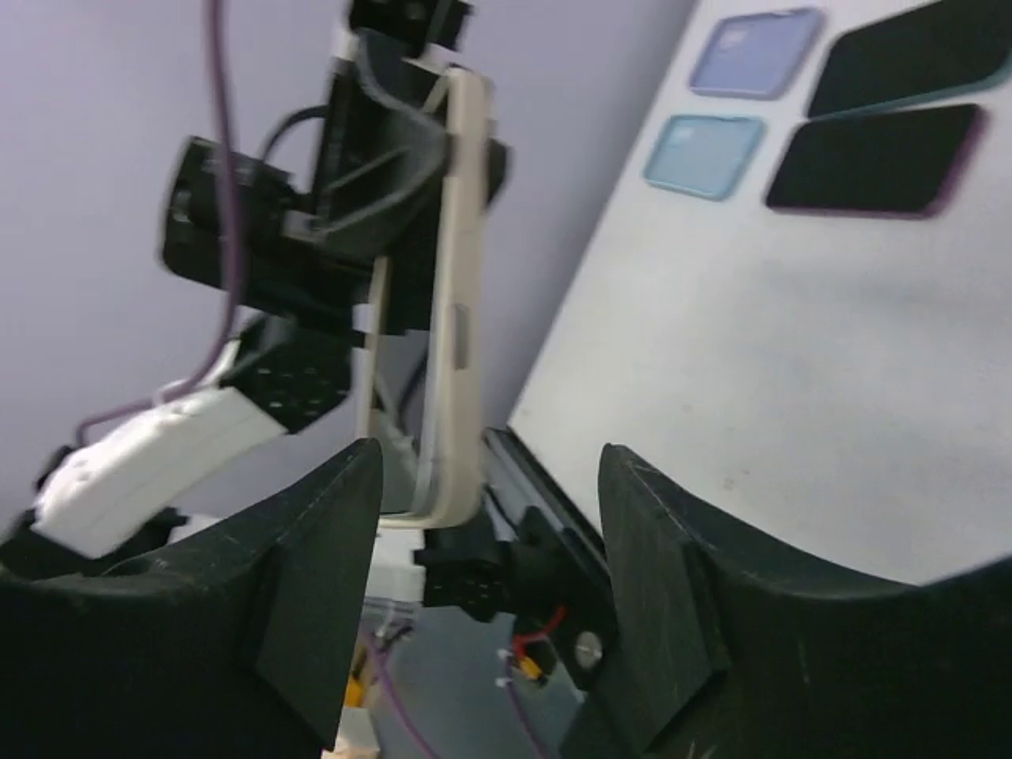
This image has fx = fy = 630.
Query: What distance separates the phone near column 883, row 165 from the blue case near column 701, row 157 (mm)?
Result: 216 millimetres.
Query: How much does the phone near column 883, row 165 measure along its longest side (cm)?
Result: 13.6 centimetres.
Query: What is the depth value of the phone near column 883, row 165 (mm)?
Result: 399 millimetres.
